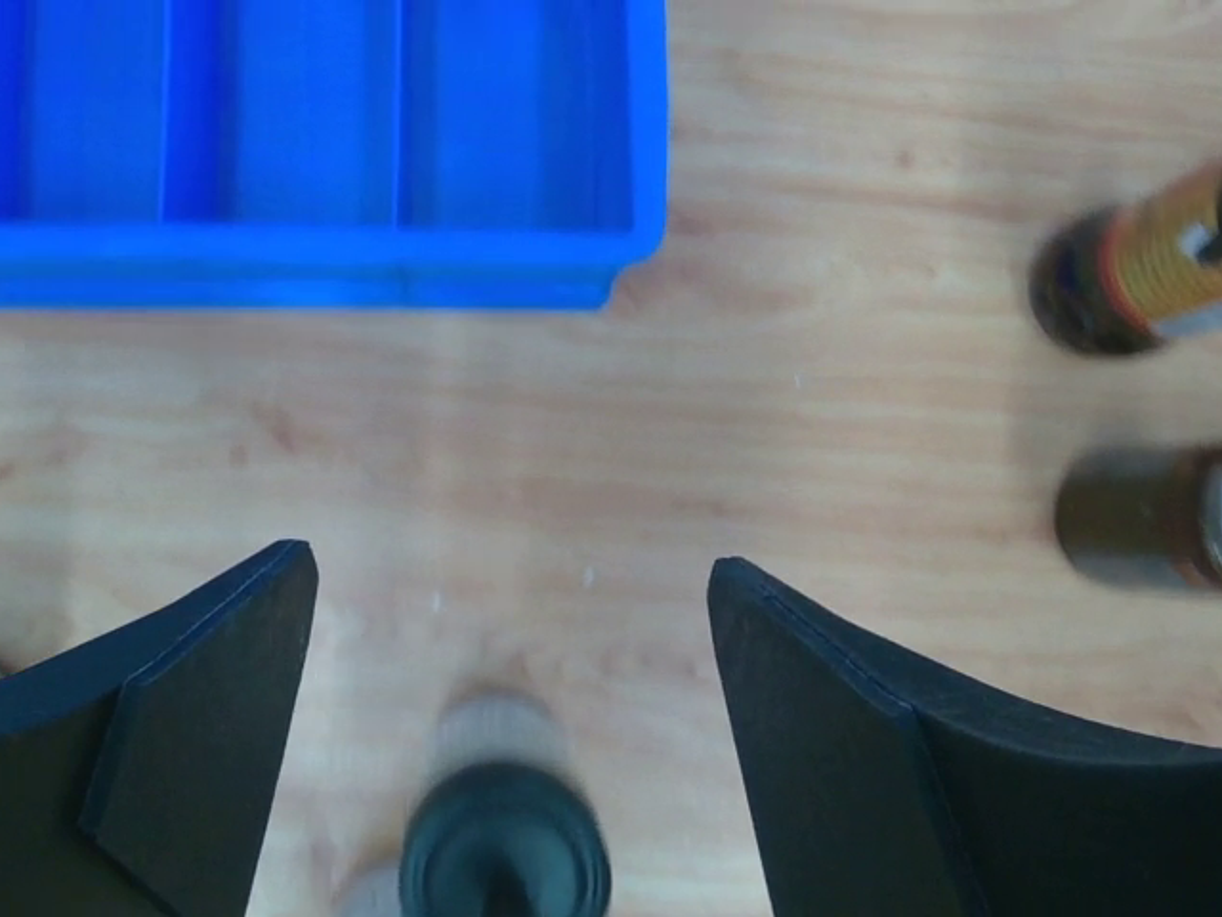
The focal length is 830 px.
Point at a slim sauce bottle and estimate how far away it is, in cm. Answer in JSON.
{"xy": [1163, 268], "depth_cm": 29.9}
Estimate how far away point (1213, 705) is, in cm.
35.8
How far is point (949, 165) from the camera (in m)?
0.370
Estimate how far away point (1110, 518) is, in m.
0.329
